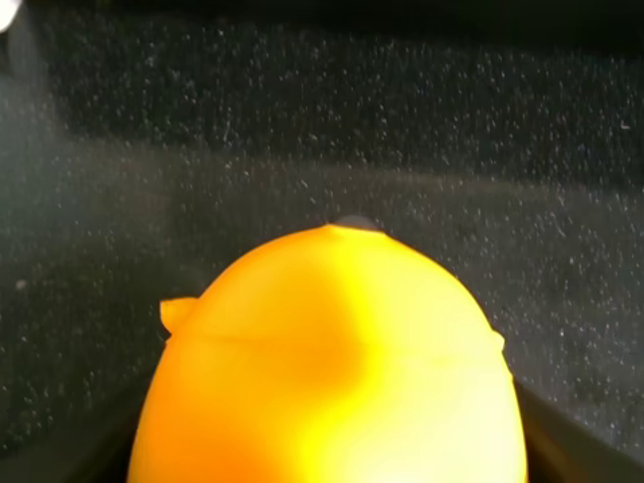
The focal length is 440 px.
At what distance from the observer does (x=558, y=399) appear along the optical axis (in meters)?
0.18

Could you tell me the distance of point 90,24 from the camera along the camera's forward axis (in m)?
0.25

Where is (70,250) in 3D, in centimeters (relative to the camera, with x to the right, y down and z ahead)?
(-11.8, 0.4, 19.7)

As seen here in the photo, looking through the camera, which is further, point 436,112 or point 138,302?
point 436,112

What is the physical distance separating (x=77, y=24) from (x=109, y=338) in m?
0.19

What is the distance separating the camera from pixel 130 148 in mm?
219

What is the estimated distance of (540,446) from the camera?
6.9 cm

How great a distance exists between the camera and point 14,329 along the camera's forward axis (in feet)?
0.60

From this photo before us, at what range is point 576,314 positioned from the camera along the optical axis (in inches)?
7.66

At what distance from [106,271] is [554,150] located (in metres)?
0.23

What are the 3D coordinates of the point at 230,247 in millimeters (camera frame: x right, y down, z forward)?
(-43, 3, 200)

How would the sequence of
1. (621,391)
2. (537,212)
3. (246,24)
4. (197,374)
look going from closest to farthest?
(197,374)
(621,391)
(537,212)
(246,24)

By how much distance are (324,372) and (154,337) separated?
0.14 m

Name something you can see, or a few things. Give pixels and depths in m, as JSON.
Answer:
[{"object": "orange toy", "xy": [336, 362], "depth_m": 0.062}]

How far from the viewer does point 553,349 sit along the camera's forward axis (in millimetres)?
188

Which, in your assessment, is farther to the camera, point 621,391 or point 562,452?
point 621,391

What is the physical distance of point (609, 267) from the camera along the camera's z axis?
8.00 inches

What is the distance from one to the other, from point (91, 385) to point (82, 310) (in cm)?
3.3
